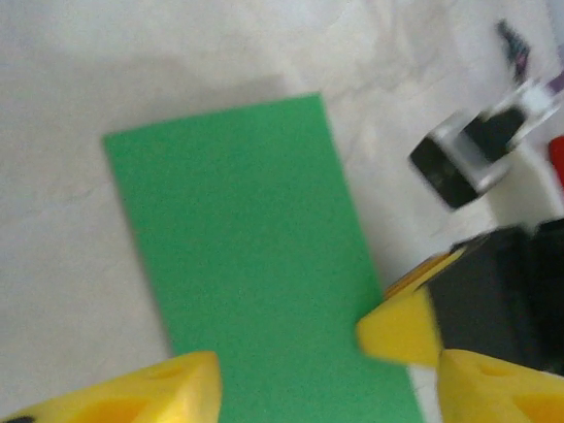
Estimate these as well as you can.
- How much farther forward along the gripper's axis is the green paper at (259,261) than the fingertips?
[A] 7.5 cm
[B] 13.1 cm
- A
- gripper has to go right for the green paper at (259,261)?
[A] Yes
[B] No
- B
